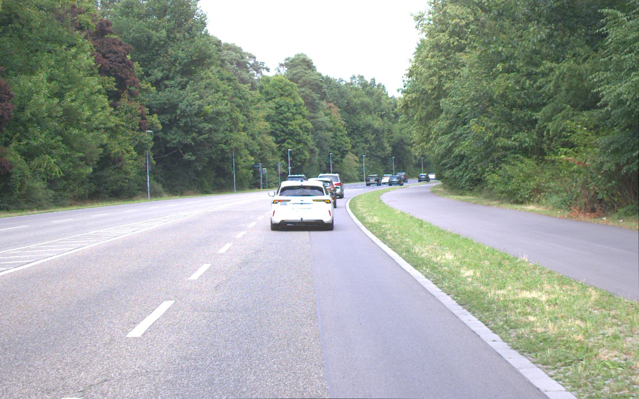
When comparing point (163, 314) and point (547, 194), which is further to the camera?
point (547, 194)

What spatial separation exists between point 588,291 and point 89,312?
5.98 meters

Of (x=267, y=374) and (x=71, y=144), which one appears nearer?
(x=267, y=374)

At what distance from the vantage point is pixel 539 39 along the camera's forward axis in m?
45.6

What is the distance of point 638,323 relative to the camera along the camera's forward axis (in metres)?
11.1

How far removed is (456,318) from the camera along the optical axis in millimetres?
12314

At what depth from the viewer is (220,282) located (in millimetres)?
16060

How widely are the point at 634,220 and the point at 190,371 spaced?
22.2 meters

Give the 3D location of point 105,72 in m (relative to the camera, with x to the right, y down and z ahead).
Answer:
(-14.45, -8.35, 77.86)

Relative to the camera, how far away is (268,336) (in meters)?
10.6

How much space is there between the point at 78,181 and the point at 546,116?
32.6 metres

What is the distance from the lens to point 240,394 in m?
7.95

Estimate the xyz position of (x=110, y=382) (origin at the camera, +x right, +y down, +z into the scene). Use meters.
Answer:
(-1.52, 1.37, 8.42)

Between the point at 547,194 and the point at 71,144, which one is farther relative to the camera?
the point at 71,144

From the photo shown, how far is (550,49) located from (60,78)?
3529cm

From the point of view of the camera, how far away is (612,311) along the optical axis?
12034 millimetres

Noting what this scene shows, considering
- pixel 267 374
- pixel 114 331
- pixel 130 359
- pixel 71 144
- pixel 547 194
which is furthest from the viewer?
pixel 71 144

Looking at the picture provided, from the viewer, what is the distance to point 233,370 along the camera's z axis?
350 inches

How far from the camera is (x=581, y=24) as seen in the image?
156ft

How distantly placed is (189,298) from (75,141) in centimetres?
5665

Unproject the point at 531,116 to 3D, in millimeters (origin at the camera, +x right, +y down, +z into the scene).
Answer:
(8531, -3110, 45373)

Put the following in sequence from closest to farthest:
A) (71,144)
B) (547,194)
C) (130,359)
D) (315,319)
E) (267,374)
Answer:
(267,374) → (130,359) → (315,319) → (547,194) → (71,144)

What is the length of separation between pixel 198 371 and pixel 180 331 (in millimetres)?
2260
